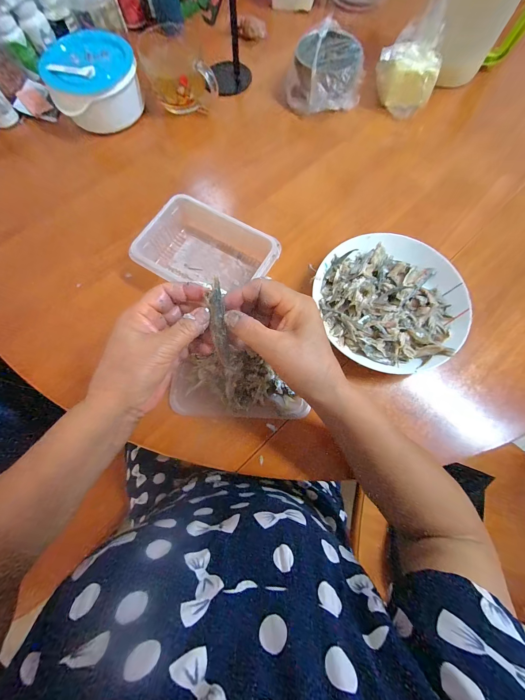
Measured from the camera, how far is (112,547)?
10.01 inches

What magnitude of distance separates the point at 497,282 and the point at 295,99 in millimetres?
497

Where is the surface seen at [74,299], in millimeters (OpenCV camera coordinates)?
(-287, -77, 405)

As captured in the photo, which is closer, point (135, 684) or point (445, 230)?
point (135, 684)

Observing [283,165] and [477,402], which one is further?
[283,165]

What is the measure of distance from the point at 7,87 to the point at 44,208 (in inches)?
12.73

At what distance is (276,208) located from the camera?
1.467ft

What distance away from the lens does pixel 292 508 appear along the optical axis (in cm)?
29.1

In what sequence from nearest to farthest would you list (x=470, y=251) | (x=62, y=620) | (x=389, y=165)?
(x=62, y=620), (x=470, y=251), (x=389, y=165)

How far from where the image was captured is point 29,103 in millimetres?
526

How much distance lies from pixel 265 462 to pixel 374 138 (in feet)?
2.01

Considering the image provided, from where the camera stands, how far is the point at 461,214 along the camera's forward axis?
1.471ft

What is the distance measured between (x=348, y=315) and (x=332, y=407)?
0.17 meters

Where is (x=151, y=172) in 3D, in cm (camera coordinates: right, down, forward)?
(-19.5, -31.4, 46.8)

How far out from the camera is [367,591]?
230 millimetres

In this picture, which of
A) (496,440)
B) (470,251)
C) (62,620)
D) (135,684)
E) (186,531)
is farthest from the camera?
(470,251)

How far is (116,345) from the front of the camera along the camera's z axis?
0.22m

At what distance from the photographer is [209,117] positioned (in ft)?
1.73

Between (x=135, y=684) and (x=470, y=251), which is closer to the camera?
(x=135, y=684)

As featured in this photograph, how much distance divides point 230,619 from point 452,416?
321mm

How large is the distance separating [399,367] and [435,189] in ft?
1.16

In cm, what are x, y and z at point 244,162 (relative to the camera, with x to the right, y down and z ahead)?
(-3.4, -34.6, 48.9)

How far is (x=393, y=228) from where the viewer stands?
0.44 m
